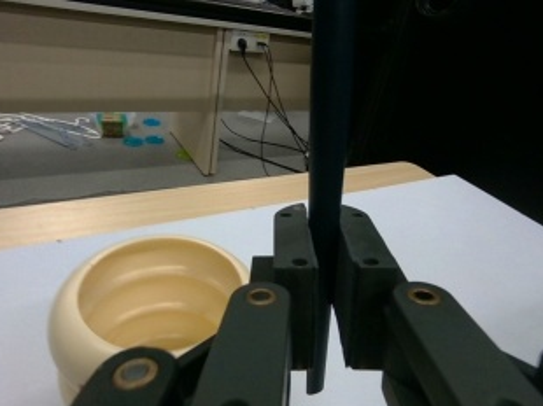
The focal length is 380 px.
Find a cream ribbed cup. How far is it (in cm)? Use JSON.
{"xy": [149, 296], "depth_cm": 23.3}
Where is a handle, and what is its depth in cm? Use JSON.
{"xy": [328, 132], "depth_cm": 8.2}
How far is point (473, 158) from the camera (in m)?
1.132
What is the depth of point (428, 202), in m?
0.552
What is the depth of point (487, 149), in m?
1.087
